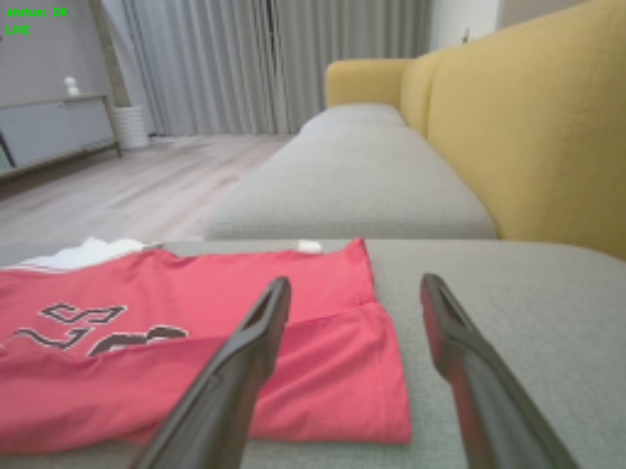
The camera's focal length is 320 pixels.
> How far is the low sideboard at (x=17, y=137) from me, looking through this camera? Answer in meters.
That's 2.05 metres.
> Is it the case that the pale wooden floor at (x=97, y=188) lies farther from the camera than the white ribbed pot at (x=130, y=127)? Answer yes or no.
no
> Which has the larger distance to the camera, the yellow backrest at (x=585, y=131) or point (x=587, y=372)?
The yellow backrest at (x=585, y=131) is further away.
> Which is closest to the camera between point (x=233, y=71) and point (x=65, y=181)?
Going with point (x=65, y=181).
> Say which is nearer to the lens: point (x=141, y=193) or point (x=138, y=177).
I'd say point (x=141, y=193).
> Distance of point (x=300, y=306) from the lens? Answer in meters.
Looks like 0.27 metres.
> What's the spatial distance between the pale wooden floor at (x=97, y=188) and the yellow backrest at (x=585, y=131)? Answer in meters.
Around 2.38 metres.
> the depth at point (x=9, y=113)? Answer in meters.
Roughly 2.00 metres.
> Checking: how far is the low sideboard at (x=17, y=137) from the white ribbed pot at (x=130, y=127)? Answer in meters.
Roughly 1.11 metres.
